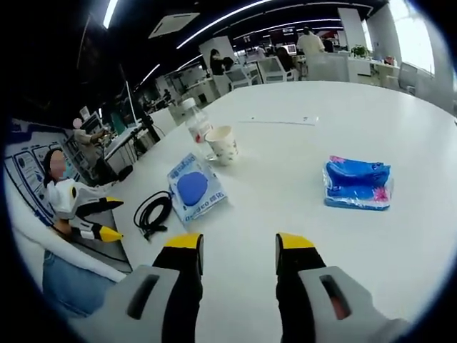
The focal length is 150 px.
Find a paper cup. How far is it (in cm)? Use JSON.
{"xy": [221, 144], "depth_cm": 32.8}
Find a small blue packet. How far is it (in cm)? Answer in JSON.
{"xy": [196, 187], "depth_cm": 33.4}
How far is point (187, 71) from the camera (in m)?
4.58
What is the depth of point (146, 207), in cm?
34.2
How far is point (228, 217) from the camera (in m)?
0.26
